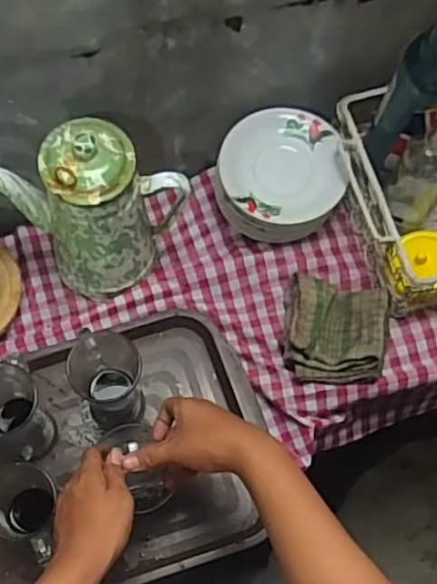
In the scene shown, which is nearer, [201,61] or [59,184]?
[59,184]

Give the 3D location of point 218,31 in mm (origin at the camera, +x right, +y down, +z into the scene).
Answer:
(-6, -254, 701)

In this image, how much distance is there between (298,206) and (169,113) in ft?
0.61

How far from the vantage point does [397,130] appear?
753mm

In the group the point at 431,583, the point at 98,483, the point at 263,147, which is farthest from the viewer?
the point at 431,583

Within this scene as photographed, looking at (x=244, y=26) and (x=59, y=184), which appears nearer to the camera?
(x=59, y=184)

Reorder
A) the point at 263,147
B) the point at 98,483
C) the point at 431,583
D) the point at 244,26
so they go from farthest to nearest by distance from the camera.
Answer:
1. the point at 431,583
2. the point at 263,147
3. the point at 244,26
4. the point at 98,483

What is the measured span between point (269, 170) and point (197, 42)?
0.16 m

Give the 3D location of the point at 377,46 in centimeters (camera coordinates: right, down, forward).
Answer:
(17.3, -26.3, 79.2)

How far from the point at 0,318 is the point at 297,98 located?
450 mm

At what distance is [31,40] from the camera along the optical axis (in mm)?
627

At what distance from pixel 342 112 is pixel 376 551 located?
1017 mm

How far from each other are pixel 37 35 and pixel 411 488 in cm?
125.7

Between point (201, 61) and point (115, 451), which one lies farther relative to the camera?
point (201, 61)

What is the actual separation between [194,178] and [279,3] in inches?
9.33

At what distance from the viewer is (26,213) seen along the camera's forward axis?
696mm

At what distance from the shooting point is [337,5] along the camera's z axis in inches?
28.90

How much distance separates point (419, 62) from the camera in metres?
0.70

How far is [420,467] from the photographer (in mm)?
1464

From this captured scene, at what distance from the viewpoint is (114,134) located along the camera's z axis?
26.00 inches

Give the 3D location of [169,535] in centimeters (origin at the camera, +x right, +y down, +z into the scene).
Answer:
(-5.6, 28.4, 66.6)

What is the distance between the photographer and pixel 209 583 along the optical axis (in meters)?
0.71

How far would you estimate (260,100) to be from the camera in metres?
0.81
